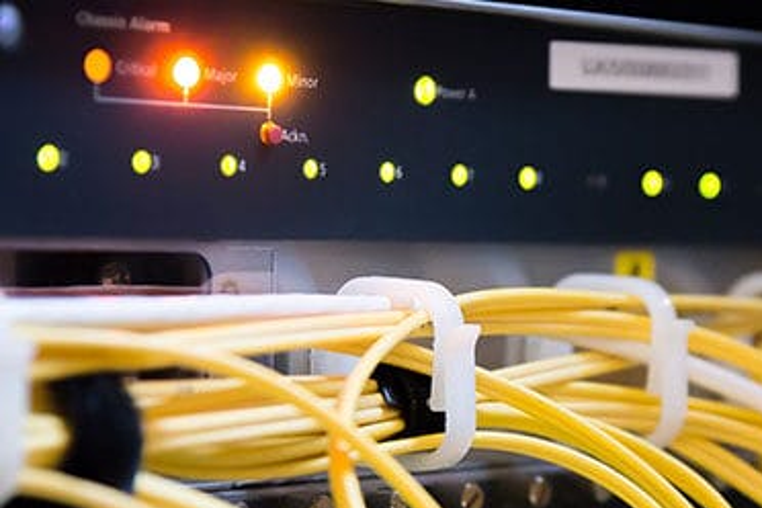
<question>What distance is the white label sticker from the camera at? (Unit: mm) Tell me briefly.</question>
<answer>Somewhere near 679 mm.</answer>
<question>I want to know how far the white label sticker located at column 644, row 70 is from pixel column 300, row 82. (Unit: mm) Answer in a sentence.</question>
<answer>They're about 105 mm apart.</answer>
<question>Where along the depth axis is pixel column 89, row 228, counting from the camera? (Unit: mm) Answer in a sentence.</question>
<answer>The depth is 600 mm.</answer>
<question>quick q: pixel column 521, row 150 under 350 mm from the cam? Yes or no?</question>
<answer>No</answer>
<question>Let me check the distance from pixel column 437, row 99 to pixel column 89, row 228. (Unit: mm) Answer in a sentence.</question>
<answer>They're about 102 mm apart.</answer>
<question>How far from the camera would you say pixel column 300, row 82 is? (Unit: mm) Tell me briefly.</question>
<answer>626 mm or so.</answer>
